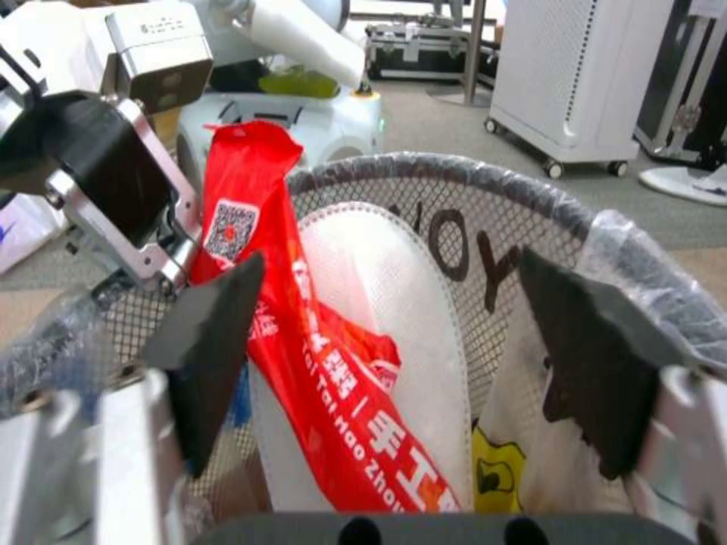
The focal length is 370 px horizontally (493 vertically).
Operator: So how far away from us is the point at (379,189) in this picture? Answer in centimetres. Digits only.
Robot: 18.4
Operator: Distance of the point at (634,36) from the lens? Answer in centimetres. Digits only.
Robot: 117.2
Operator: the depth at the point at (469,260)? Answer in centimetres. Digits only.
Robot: 16.8
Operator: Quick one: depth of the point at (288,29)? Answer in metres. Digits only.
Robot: 0.729
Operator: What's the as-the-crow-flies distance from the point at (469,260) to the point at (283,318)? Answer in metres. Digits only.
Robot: 0.086
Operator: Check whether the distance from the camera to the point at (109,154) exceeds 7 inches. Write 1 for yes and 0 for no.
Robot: 0
